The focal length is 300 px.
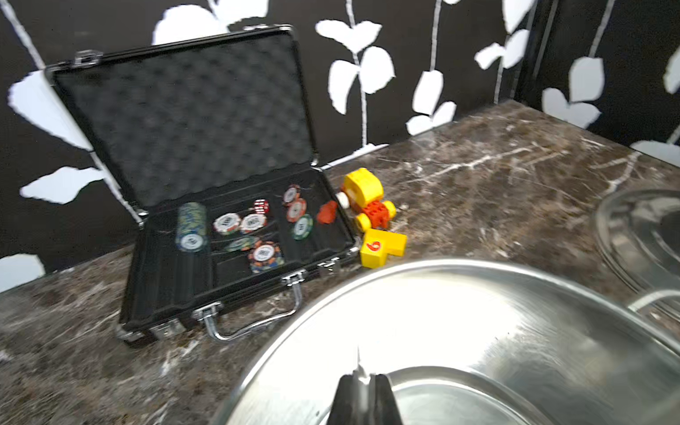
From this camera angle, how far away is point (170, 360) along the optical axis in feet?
1.168

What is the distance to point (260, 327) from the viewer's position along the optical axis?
36.7 centimetres

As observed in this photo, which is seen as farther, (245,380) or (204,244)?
(204,244)

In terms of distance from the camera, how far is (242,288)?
37.8 cm

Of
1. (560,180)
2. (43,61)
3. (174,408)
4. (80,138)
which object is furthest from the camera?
(560,180)

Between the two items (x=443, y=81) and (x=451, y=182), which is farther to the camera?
(x=443, y=81)

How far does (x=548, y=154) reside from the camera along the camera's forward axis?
54.4 cm

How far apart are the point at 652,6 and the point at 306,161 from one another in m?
0.680

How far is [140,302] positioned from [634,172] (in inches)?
30.70

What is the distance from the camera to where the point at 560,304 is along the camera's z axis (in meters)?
0.170

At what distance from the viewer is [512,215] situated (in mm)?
444

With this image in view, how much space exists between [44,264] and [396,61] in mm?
678

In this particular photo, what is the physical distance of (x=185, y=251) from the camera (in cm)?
44.5

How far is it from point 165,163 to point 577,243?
1.996 feet

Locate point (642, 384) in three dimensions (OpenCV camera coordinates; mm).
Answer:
(161, 86, 144)

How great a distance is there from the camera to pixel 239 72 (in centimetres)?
43.9

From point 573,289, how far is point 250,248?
0.372 meters

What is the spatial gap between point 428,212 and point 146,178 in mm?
438

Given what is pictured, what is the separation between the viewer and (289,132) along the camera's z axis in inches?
19.96

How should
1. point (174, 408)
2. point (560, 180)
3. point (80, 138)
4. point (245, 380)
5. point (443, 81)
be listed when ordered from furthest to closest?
point (443, 81), point (560, 180), point (80, 138), point (174, 408), point (245, 380)

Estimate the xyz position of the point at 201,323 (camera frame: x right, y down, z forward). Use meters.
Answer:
(-0.170, 0.129, 0.384)

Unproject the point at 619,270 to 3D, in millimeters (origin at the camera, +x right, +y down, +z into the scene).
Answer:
(355, 69, 346)
